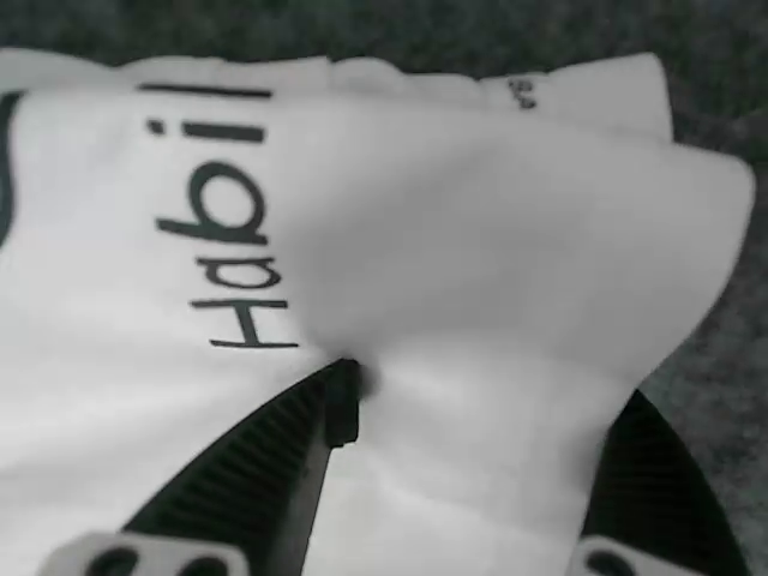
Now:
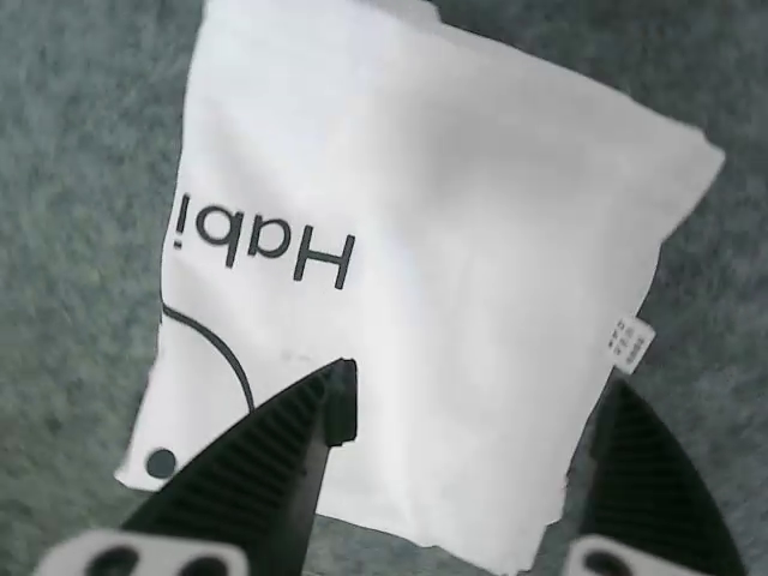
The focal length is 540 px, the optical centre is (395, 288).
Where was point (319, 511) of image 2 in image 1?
hidden
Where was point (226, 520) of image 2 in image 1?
on the gripper
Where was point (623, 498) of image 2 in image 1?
on the gripper
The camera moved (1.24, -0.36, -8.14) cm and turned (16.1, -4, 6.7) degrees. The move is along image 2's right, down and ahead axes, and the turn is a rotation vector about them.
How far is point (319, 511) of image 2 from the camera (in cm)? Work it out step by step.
Same point in image 1: hidden, so can't triangulate
Depth ≈ 21.3 cm
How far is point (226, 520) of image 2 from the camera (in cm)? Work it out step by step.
Same point in image 1: it moves with the camera, so can't triangulate
Depth ≈ 8.4 cm
